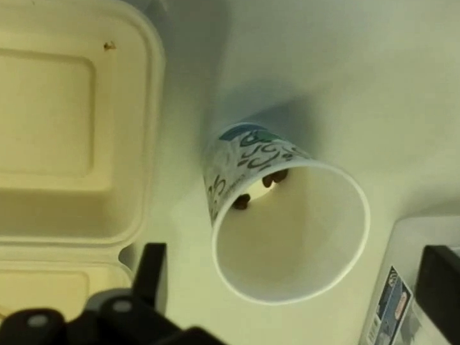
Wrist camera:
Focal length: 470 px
What's the minimum gripper opening that fits around the cup?
Just about 3.3 inches.
